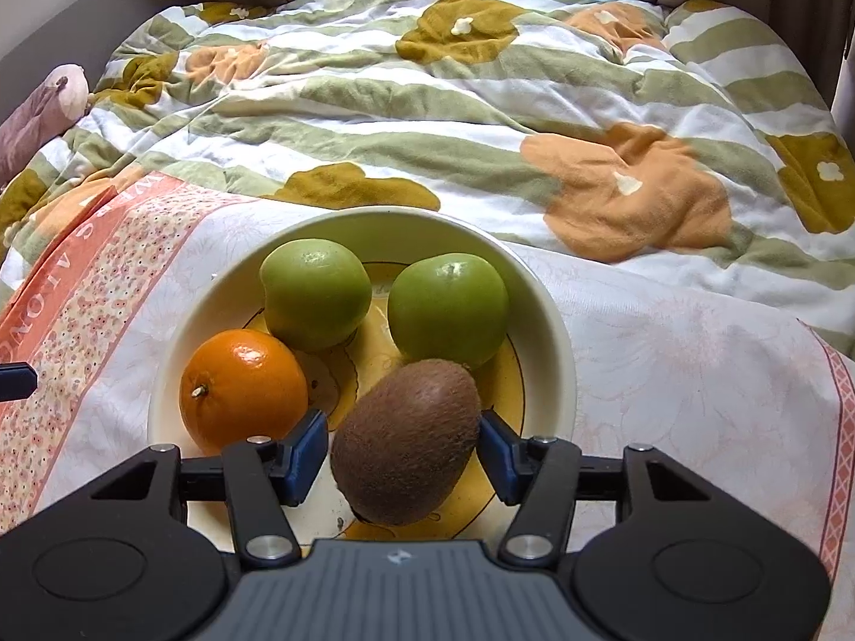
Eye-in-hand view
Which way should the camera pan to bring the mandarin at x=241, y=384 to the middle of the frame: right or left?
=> Left
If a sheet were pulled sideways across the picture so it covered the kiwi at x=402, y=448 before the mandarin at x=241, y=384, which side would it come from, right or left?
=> Right
